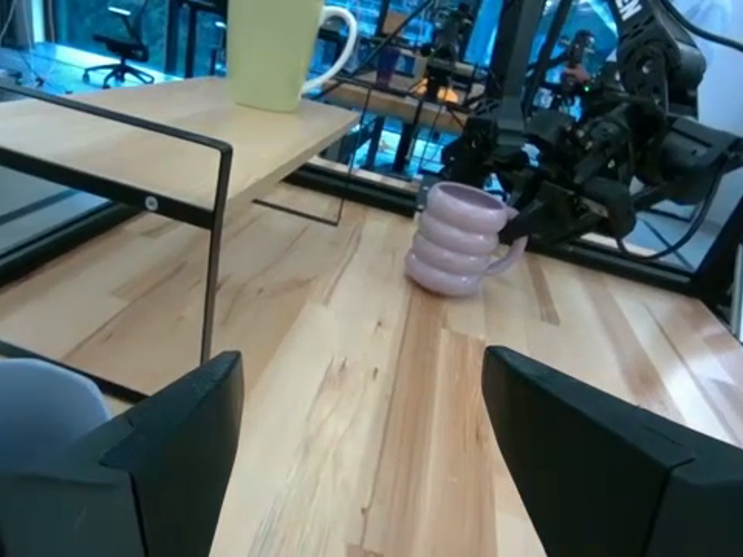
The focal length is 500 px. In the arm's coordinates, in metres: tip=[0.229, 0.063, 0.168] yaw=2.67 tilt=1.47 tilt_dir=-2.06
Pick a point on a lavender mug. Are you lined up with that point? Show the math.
Lavender mug: pixel (466, 217)
Going straight down, the gripper lands: below the picture
Error right in the picture ≈ 0.157 m
Error up in the picture ≈ 0.397 m
Picture right, in the arm's axes = (cos(yaw), sin(yaw)) = (cos(2.67), sin(2.67)) = (-0.891, 0.454)
Picture up, in the arm's axes = (-sin(yaw), cos(yaw)) = (-0.454, -0.891)
Move = error right · picture right + error up · picture up = 0.157 · (-0.891, 0.454) + 0.397 · (-0.454, -0.891) = (-0.320, -0.282) m
New position = tip + move = (0.229, 0.063) + (-0.320, -0.282) = (-0.091, -0.219) m
Length of the move = √((-0.320)² + (-0.282)²) = 0.427 m
Lined up (within 0.02 m)? 0.427 ≥ 0.02, so no
